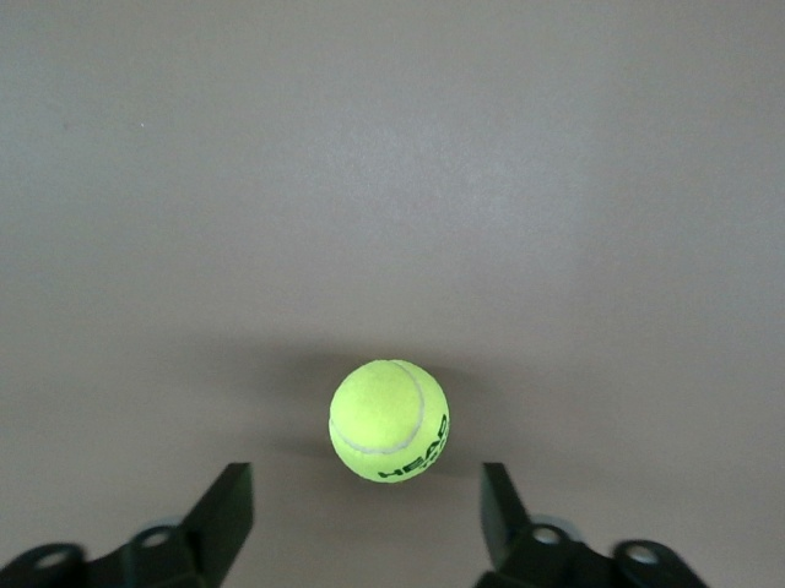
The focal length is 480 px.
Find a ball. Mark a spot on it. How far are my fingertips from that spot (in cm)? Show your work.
Where the fingertips would meet: at (366, 478), depth ≈ 16.4 cm
Ball: at (389, 420), depth ≈ 24.3 cm
Forward = object depth - fingertip depth = 24.3 - 16.4 = 7.9 cm
Right of the fingertips ≈ 0.7 cm
Down from the fingertips ≈ 0.0 cm
Distance = sqrt(forward^2 + right^2 + down^2) = sqrt(7.9^2 + 0.7^2 + 0.0^2) = 7.9 cm
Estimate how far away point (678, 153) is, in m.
0.278
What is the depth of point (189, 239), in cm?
28.8
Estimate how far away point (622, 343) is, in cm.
28.8
